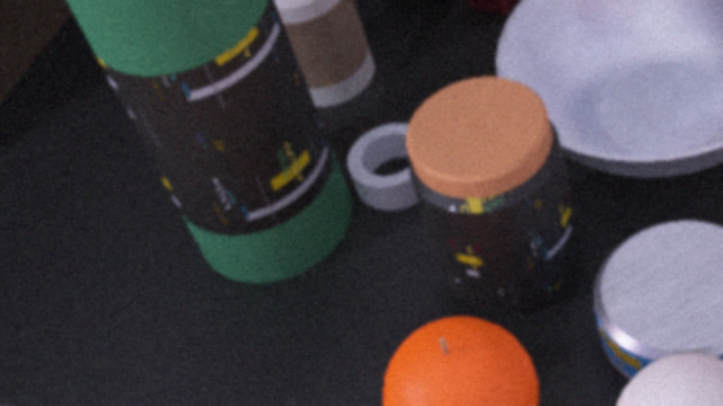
**Question:** So how far away from us is the jar at (495, 194) in this picture (cm)? No need to be exact. Leave out the unit.
**Answer:** 64

**Question:** So how far away from us is the spot at (626, 26) in this picture (cm)? No need to be exact. Leave out the unit.
**Answer:** 80

**Question:** So how far away from us is the spot at (546, 280) in this picture (cm)? No need to be exact. Leave out the unit.
**Answer:** 69

**Question:** So how far away from us is the spot at (366, 399) in this picture (cm)? No need to be exact. Leave out the unit.
**Answer:** 69

**Question:** So how far away from us is the spot at (350, 282) in this picture (cm)? No need to be exact. Leave out the unit.
**Answer:** 74

**Question:** So how far away from us is the spot at (346, 219) in this picture (cm)? No need to be exact. Leave out the unit.
**Answer:** 77

**Question:** What's the as-the-crow-flies distance from the spot at (350, 282) to the jar at (495, 194) (cm)? No need to be exact. Leave out the unit.
**Answer:** 13

**Question:** Would the spot at (493, 178) be more than 50 centimeters from the camera in this shot? Answer yes or no.
**Answer:** Yes.

